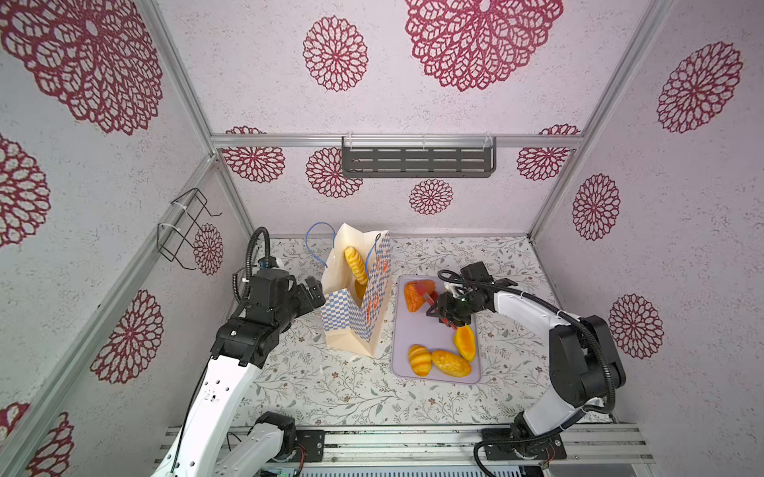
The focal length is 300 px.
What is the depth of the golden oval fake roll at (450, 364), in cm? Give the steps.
Edge pixels: (431, 355), (470, 373)
True size ≈ 11.7 cm
Size in pixels = √((470 - 431)² + (373 - 355)²) = 43 px
Distance = focal length × true size / size in pixels = 300 × 11.7 / 43 = 81.6 cm
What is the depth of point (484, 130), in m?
0.943
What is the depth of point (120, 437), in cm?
63.9
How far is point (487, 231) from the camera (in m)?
1.282
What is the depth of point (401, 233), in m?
1.280
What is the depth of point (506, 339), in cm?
95.1
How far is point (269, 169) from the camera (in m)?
1.042
